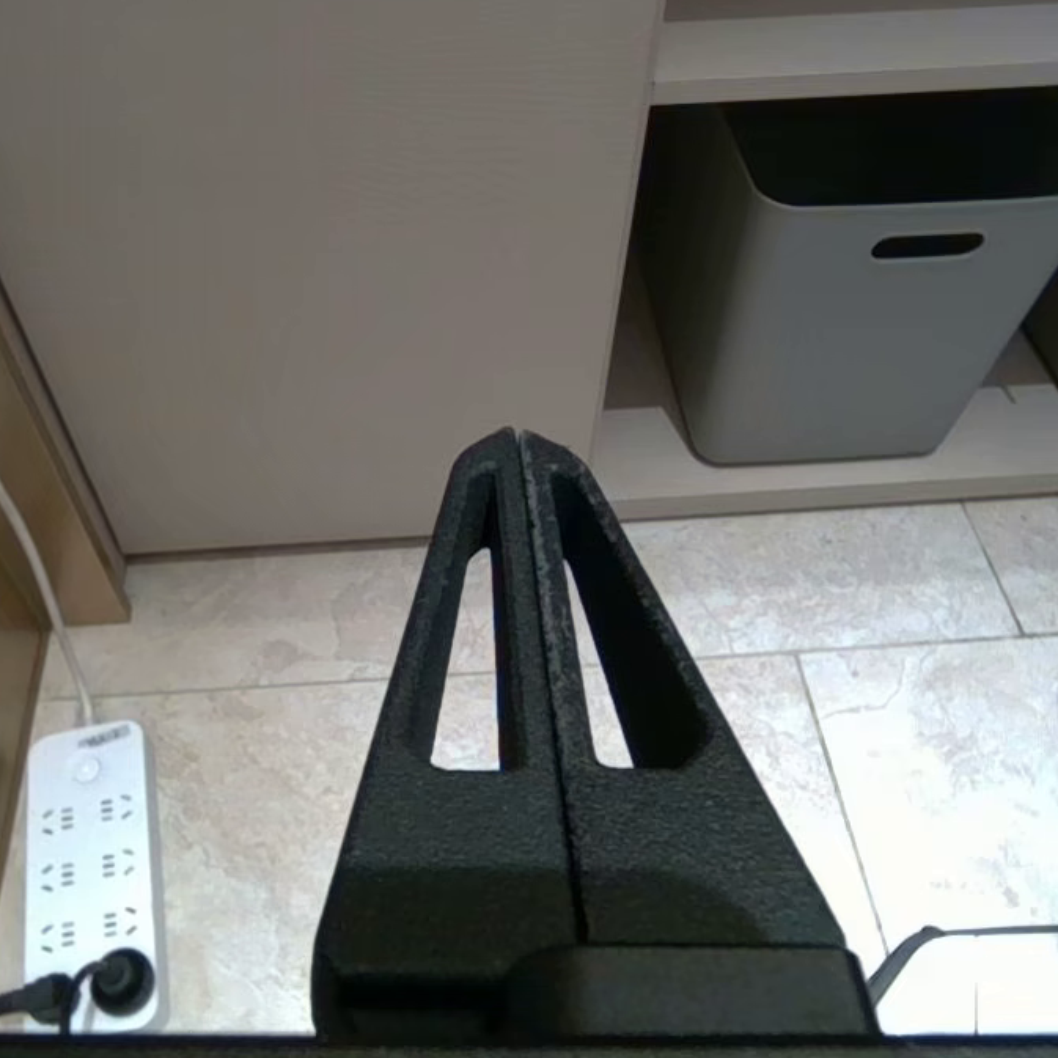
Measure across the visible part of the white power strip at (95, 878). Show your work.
Physical size: about 9.7 cm
Endpoints: (27, 884), (160, 874)
Apparent size = sqrt((160 - 27)^2 + (884 - 874)^2) = 133 px
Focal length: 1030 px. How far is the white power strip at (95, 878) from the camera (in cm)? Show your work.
Depth = focal length * physical size / apparent size = 1030 * 9.7 / 133 = 75.1 cm
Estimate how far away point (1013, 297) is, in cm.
77.7
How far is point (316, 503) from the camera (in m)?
0.883
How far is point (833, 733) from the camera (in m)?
0.830
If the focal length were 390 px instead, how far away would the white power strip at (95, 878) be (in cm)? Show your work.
Depth = focal length * physical size / apparent size = 390 * 9.7 / 133 = 28.4 cm
